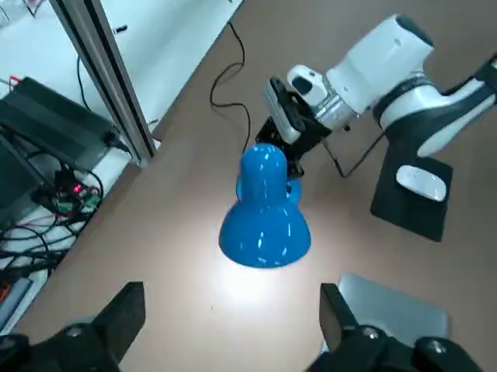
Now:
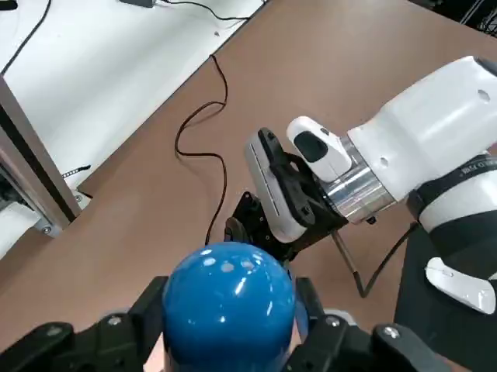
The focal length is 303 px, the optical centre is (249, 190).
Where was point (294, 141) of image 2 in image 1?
[292, 83]
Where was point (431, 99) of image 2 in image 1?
[370, 48]
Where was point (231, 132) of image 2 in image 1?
[251, 84]
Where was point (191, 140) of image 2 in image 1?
[221, 94]
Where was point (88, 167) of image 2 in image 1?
[157, 119]
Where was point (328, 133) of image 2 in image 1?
[314, 74]
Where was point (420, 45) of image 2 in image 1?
out of view
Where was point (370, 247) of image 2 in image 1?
[360, 159]
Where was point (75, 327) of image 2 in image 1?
[169, 218]
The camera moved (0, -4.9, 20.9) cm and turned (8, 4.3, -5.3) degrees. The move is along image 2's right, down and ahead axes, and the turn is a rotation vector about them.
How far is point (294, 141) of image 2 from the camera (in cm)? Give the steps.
Match in image 1: (292, 83)
Lens distortion: small
With the camera's turn undone = (292, 83) rotated by (-8, -4.3, 5.3) degrees = (275, 132)
Parallax in x = 275 - 294 = -19 px
Pixels from centre = 275 - 249 = 26 px
Depth = (focal length * move right - pixels from centre * move ahead) / parallax = (303 * 0 - 26 * 20.9) / (-19) = (0 - 543.4) / (-19) = -543.4 / (-19) = 28.6 cm
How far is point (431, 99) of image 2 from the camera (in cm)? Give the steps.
Match in image 1: (370, 48)
Lens distortion: small
With the camera's turn undone = (370, 48) rotated by (-8, -4.3, 5.3) degrees = (349, 109)
Parallax in x = 349 - 431 = -82 px
Pixels from centre = 349 - 249 = 100 px
Depth = (focal length * move right - pixels from centre * move ahead) / parallax = (303 * 0 - 100 * 20.9) / (-82) = (0 - 2090) / (-82) = -2090 / (-82) = 25.5 cm
